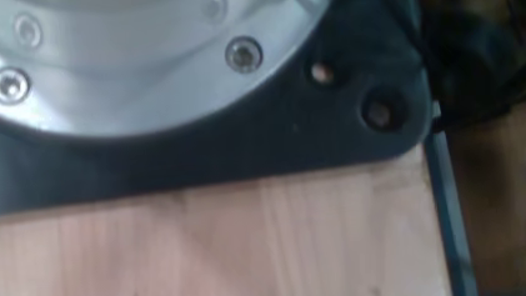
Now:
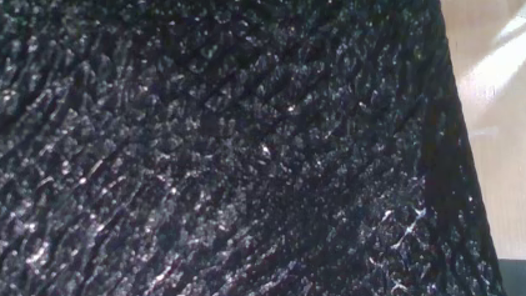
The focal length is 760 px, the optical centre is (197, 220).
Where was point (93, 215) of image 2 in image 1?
out of view
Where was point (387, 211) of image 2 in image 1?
out of view
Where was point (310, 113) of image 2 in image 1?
out of view
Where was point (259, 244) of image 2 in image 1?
out of view
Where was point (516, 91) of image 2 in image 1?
out of view
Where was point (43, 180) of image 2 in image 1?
out of view
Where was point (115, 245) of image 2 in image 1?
out of view
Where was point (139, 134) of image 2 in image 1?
out of view
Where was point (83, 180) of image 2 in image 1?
out of view
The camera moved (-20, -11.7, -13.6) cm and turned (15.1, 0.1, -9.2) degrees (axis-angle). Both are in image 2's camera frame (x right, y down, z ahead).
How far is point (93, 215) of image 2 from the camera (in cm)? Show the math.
Same point in image 1: out of view, so can't triangulate
Estimated depth: about 25.0 cm
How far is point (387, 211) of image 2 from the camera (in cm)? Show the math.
Same point in image 1: out of view, so can't triangulate
Estimated depth: about 26.4 cm
